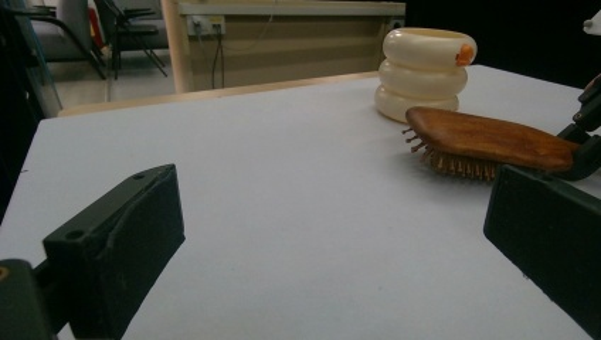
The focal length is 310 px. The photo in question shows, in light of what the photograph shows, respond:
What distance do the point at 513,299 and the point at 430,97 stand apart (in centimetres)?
23.9

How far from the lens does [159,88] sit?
8.802 feet

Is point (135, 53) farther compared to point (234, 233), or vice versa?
point (135, 53)

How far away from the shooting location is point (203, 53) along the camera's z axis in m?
1.477

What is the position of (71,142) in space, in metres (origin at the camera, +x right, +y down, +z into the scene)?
(-0.229, -0.028, 0.305)

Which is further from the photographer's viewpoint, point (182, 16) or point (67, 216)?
point (182, 16)

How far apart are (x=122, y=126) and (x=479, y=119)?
362mm

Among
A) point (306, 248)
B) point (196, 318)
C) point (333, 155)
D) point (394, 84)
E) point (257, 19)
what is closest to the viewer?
point (196, 318)

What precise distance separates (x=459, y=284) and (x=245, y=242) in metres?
0.130

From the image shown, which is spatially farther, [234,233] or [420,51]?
[420,51]

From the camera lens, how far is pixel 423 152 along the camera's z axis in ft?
1.031

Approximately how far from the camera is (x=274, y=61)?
1642 mm

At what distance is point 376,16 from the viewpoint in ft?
5.859

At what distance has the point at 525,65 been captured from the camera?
3.422ft

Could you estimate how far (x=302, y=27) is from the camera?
1.628m

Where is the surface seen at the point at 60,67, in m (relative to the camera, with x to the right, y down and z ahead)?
(-2.549, -1.095, 3.236)

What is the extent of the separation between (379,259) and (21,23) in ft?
5.002

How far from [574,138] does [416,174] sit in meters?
0.153

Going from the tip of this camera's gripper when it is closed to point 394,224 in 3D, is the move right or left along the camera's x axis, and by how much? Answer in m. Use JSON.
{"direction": "right", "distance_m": 0.057}

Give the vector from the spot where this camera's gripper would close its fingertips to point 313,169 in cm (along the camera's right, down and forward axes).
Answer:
(0.2, -0.3, 16.9)

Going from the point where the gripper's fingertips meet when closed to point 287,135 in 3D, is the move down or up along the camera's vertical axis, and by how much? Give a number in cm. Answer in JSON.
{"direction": "up", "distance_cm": 4.1}

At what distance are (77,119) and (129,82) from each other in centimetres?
288.6

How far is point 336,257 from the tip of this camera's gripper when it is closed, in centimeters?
9.5

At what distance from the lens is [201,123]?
357 millimetres

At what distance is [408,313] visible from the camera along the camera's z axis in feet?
0.521

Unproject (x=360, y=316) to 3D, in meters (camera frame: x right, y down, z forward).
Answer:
(0.031, 0.075, 0.156)

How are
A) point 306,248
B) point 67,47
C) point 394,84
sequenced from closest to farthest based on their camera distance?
1. point 306,248
2. point 394,84
3. point 67,47
